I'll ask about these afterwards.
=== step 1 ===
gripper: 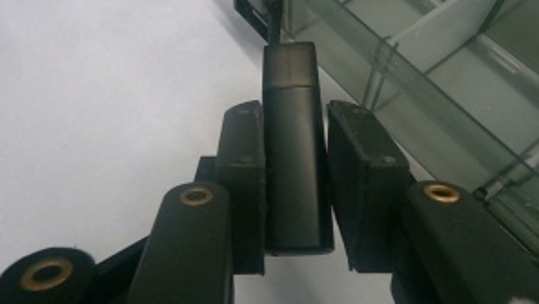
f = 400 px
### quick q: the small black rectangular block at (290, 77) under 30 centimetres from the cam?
yep

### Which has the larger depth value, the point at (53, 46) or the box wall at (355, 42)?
the point at (53, 46)

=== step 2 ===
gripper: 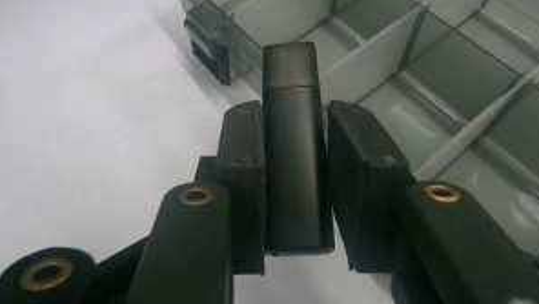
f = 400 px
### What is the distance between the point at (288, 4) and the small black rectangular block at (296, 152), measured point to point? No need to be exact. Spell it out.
eleven centimetres

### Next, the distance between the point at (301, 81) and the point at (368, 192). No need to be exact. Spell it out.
four centimetres

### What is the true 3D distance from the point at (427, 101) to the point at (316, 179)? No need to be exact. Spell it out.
eleven centimetres

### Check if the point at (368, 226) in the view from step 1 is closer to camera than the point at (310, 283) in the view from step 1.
yep

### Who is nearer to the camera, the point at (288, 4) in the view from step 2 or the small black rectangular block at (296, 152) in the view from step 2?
the small black rectangular block at (296, 152) in the view from step 2

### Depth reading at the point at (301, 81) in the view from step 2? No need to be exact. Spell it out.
ten centimetres

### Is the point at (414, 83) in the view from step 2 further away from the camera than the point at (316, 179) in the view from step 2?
yep

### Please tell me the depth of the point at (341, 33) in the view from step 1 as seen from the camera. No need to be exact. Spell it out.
thirteen centimetres

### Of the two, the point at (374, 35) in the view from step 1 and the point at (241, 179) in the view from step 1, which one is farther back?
the point at (374, 35) in the view from step 1

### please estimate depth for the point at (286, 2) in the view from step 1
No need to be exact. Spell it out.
fourteen centimetres

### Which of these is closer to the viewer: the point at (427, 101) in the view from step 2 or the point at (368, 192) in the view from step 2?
the point at (368, 192) in the view from step 2

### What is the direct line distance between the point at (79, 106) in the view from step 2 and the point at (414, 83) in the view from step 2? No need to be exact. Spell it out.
sixteen centimetres

